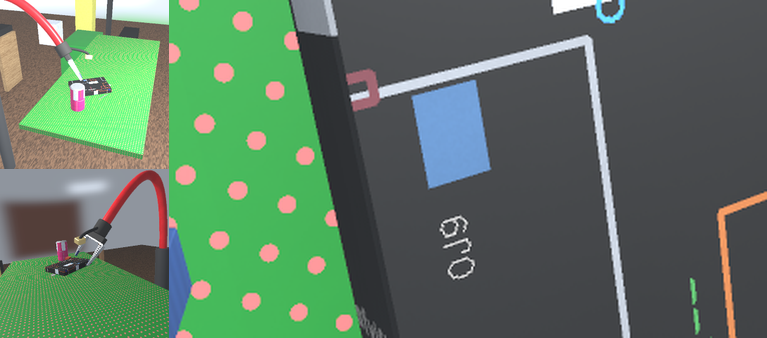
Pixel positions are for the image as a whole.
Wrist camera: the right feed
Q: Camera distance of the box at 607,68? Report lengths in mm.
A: 126
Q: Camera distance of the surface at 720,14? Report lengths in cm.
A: 13.5
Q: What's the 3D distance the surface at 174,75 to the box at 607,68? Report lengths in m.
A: 0.074
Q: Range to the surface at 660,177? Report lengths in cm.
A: 13.6
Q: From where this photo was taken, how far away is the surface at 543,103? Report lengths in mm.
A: 122
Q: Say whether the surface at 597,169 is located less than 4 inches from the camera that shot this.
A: No
